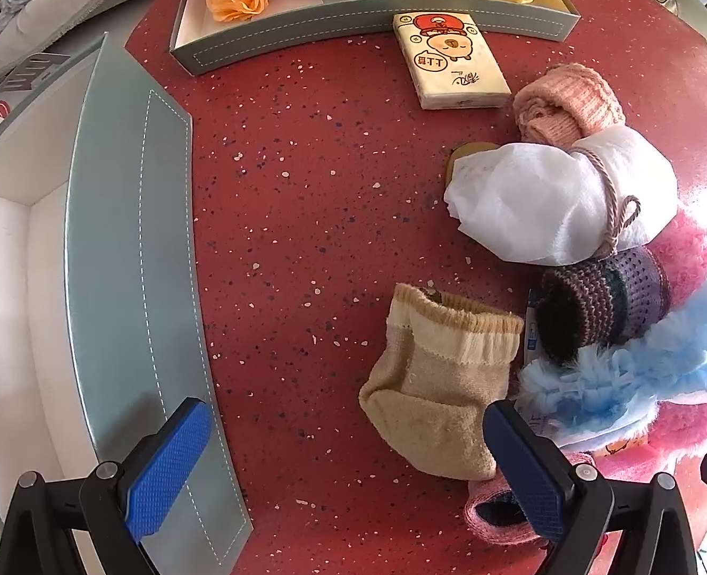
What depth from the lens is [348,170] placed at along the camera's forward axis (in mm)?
170

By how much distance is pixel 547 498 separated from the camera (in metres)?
0.06

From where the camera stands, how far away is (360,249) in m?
0.17

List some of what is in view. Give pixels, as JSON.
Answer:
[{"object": "table", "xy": [299, 220]}, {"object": "beige sock", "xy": [440, 384]}, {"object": "empty bin", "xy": [128, 261]}]

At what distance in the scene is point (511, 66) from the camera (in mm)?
164

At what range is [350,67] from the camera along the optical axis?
0.17 metres

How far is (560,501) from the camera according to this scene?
0.05m
